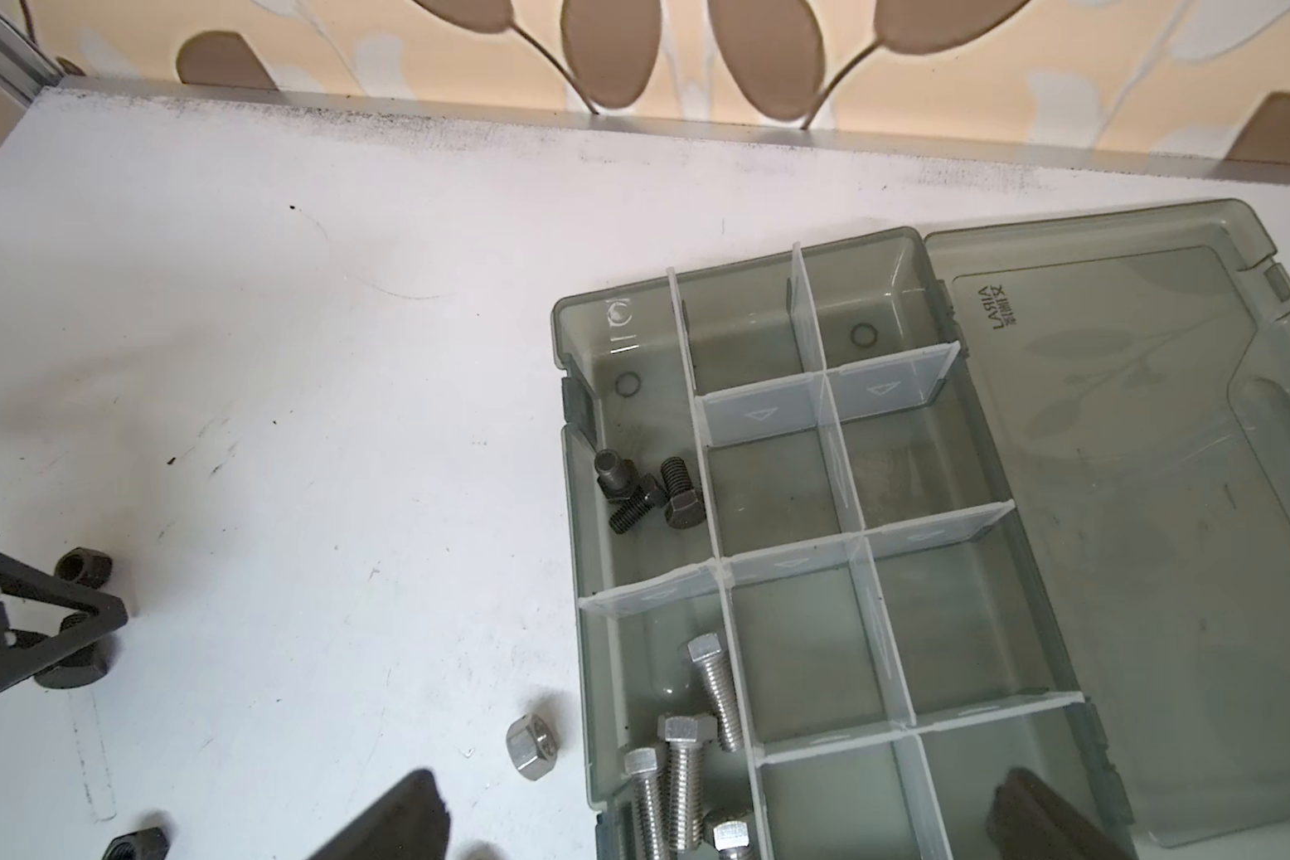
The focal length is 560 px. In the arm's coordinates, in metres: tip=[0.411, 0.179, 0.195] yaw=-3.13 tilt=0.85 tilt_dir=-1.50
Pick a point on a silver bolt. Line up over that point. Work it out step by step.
Silver bolt: at (686, 731)
Spot straight below the gripper: (739, 753)
Error right in the picture ≈ -0.022 m
Error up in the picture ≈ 0.008 m
Picture right, in the arm's axes = (cos(yaw), sin(yaw)) = (cos(-3.13), sin(-3.13)) = (-1.000, -0.012)
Picture up, in the arm's axes = (-sin(yaw), cos(yaw)) = (0.012, -1.000)
Move = error right × picture right + error up × picture up = -0.022 × (-1.000, -0.012) + 0.008 × (0.012, -1.000) = (0.022, -0.008) m
Goal = tip + move = (0.411, 0.179) + (0.022, -0.008) = (0.433, 0.171) m
Distance to move = √(0.022² + (-0.008)²) = 0.023 m
Lined up to begin with (within 0.02 m)? 0.023 ≥ 0.02, so no
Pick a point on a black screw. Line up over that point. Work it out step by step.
Black screw: at (647, 495)
Spot straight below the gripper: (739, 753)
Error right in the picture ≈ -0.045 m
Error up in the picture ≈ 0.114 m
Picture right, in the arm's axes = (cos(yaw), sin(yaw)) = (cos(-3.13), sin(-3.13)) = (-1.000, -0.012)
Picture up, in the arm's axes = (-sin(yaw), cos(yaw)) = (0.012, -1.000)
Move = error right × picture right + error up × picture up = -0.045 × (-1.000, -0.012) + 0.114 × (0.012, -1.000) = (0.046, -0.113) m
Goal = tip + move = (0.411, 0.179) + (0.046, -0.113) = (0.457, 0.066) m
Distance to move = √(0.046² + (-0.113)²) = 0.122 m
Lined up to begin with (within 0.02 m)? 0.122 ≥ 0.02, so no
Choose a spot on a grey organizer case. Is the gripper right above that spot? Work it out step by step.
Grey organizer case: at (1074, 541)
Spot straight below the gripper: (739, 753)
Error right in the picture ≈ 0.169 m
Error up in the picture ≈ 0.091 m
Picture right, in the arm's axes = (cos(yaw), sin(yaw)) = (cos(-3.13), sin(-3.13)) = (-1.000, -0.012)
Picture up, in the arm's axes = (-sin(yaw), cos(yaw)) = (0.012, -1.000)
Move = error right × picture right + error up × picture up = 0.169 × (-1.000, -0.012) + 0.091 × (0.012, -1.000) = (-0.168, -0.093) m
Goal = tip + move = (0.411, 0.179) + (-0.168, -0.093) = (0.243, 0.086) m
Distance to move = √((-0.168)² + (-0.093)²) = 0.192 m
Lined up (within 0.02 m)? 0.192 ≥ 0.02, so no
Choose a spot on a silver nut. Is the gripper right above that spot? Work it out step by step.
Silver nut: at (531, 740)
Spot straight below the gripper: (739, 753)
Error right in the picture ≈ -0.093 m
Error up in the picture ≈ 0.005 m
Picture right, in the arm's axes = (cos(yaw), sin(yaw)) = (cos(-3.13), sin(-3.13)) = (-1.000, -0.012)
Picture up, in the arm's axes = (-sin(yaw), cos(yaw)) = (0.012, -1.000)
Move = error right × picture right + error up × picture up = -0.093 × (-1.000, -0.012) + 0.005 × (0.012, -1.000) = (0.093, -0.004) m
Goal = tip + move = (0.411, 0.179) + (0.093, -0.004) = (0.504, 0.175) m
Distance to move = √(0.093² + (-0.004)²) = 0.093 m
Lined up (within 0.02 m)? 0.093 ≥ 0.02, so no
